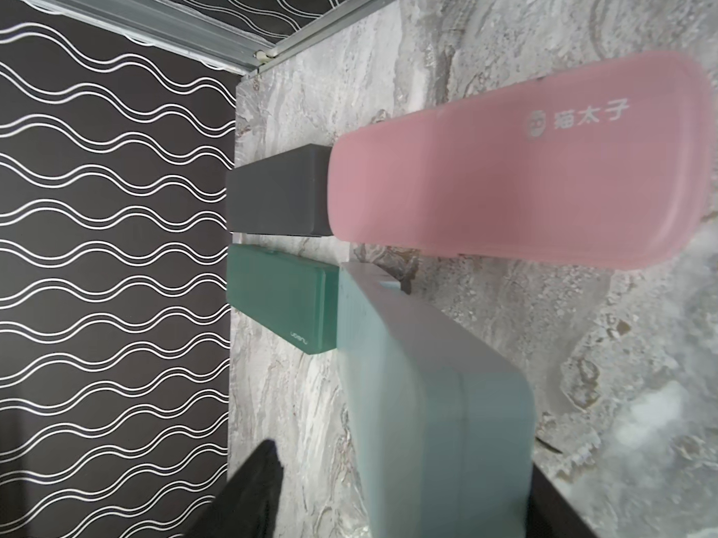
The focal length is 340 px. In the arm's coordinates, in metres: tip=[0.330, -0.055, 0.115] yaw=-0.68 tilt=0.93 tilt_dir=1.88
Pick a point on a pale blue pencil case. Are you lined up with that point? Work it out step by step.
Pale blue pencil case: at (434, 416)
Where the gripper would land if it went straight down: (554, 378)
Offset right in the picture: about 0.028 m, after correcting for the viewing angle (in raw pixels, the point is left of the landing spot)
Offset up in the picture: about 0.025 m, after correcting for the viewing angle (in raw pixels, the point is below the landing spot)
Picture right, in the arm's axes = (cos(yaw), sin(yaw)) = (cos(-0.68), sin(-0.68)) = (0.778, -0.629)
Picture up, in the arm's axes = (-sin(yaw), cos(yaw)) = (0.629, 0.778)
Move = offset right * picture right + offset up * picture up = 0.028 * (0.778, -0.629) + 0.025 * (0.629, 0.778) = (0.038, 0.002) m
Target = tip + move = (0.330, -0.055) + (0.038, 0.002) = (0.368, -0.053) m
Length of the move = sqrt(0.038^2 + 0.002^2) = 0.038 m
Lined up (within 0.02 m)? 0.038 >= 0.02, so no
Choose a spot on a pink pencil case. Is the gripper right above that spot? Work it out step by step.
Pink pencil case: at (525, 175)
Where the gripper would land if it went straight down: (554, 378)
Offset right in the picture: about -0.005 m
Offset up in the picture: about 0.089 m
Picture right, in the arm's axes = (cos(yaw), sin(yaw)) = (cos(-0.68), sin(-0.68)) = (0.778, -0.629)
Picture up, in the arm's axes = (-sin(yaw), cos(yaw)) = (0.629, 0.778)
Move = offset right * picture right + offset up * picture up = -0.005 * (0.778, -0.629) + 0.089 * (0.629, 0.778) = (0.052, 0.072) m
Target = tip + move = (0.330, -0.055) + (0.052, 0.072) = (0.382, 0.017) m
Length of the move = sqrt(0.052^2 + 0.072^2) = 0.089 m
Lined up (within 0.02 m)? 0.089 >= 0.02, so no
